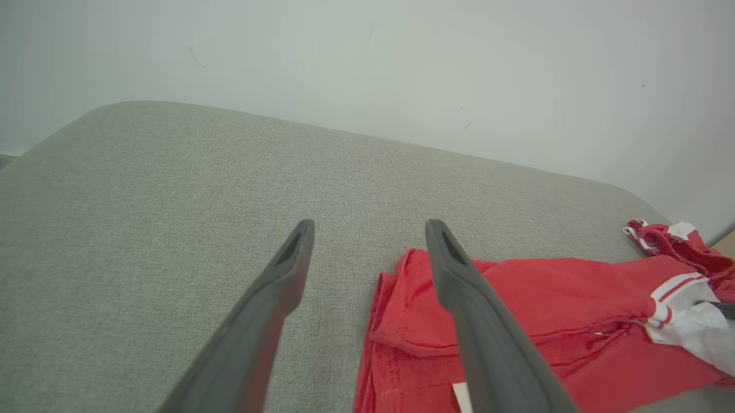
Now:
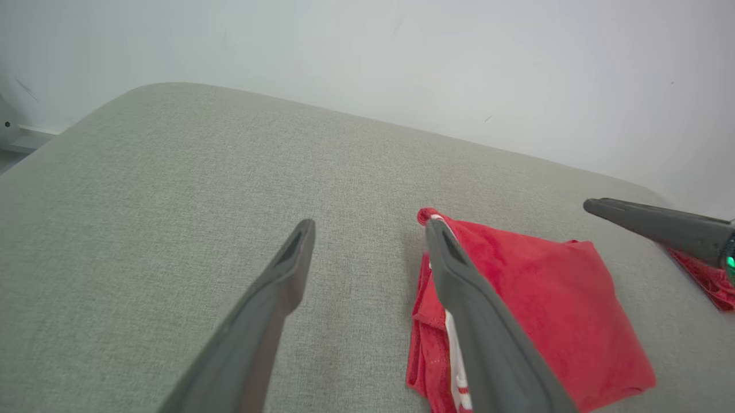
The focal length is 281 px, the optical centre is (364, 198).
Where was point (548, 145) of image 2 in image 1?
[526, 150]
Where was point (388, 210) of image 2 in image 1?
[361, 233]
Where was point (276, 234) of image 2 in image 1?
[238, 268]
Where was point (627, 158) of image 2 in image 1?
[604, 159]
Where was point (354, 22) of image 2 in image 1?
[326, 34]
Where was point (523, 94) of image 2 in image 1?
[500, 101]
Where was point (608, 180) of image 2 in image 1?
[586, 184]
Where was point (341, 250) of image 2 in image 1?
[309, 282]
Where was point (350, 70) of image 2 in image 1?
[325, 81]
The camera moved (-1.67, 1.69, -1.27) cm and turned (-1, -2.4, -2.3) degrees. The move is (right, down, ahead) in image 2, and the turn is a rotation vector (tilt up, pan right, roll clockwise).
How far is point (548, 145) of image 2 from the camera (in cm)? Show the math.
In image 1: (526, 150)
Lens distortion: small
Corrected for the turn = (526, 150) rotated by (1, 2.4, 2.3) degrees = (545, 151)
Shift in y = 151 - 145 = 6 px, too small to triangulate
Estimated depth ≈ 68.6 cm
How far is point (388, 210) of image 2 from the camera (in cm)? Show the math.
In image 1: (361, 233)
Lens distortion: small
Corrected for the turn = (361, 233) rotated by (1, 2.4, 2.3) degrees = (371, 228)
Shift in y = 228 - 210 = 18 px
Pixels from centre = 228 - 198 = 30 px
Depth = (focal length × move down - pixels from centre × move ahead) / shift = (281 × 1.69 - 30 × (-1.27)) / 18 = (474.89 - (-38.1)) / 18 = 512.99 / 18 = 28.5 cm
